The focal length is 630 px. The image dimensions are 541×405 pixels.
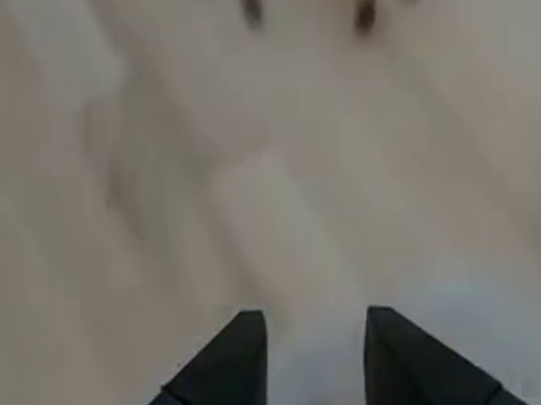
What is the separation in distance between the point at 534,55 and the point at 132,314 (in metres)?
0.251

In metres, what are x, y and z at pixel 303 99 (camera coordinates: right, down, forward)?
(0.017, -0.056, 0.347)

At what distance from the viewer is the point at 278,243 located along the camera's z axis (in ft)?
1.084

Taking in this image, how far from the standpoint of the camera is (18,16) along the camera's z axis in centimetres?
38.4

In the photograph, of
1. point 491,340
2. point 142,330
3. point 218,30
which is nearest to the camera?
point 491,340

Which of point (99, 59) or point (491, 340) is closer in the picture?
point (491, 340)

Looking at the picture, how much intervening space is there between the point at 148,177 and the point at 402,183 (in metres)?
0.137

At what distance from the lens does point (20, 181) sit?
14.13 inches

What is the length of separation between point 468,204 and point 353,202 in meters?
0.057

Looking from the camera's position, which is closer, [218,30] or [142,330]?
[142,330]

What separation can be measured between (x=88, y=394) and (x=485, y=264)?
0.703 ft

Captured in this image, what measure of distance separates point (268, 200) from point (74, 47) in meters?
0.152

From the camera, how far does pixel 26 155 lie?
0.362 meters

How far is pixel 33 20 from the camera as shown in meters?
0.382

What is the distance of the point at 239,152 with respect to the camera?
1.131 ft

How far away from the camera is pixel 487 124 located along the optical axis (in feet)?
1.083

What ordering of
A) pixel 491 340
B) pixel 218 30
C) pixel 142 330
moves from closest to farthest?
pixel 491 340 → pixel 142 330 → pixel 218 30

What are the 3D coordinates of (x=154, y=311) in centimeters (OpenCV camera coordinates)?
(-6.2, 5.8, 33.1)

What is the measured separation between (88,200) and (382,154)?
0.163 m

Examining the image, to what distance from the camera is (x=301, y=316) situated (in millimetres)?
320

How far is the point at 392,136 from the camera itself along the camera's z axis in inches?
13.20

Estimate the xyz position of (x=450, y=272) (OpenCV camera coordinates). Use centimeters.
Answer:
(8.9, 3.5, 31.5)

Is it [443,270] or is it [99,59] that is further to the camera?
[99,59]
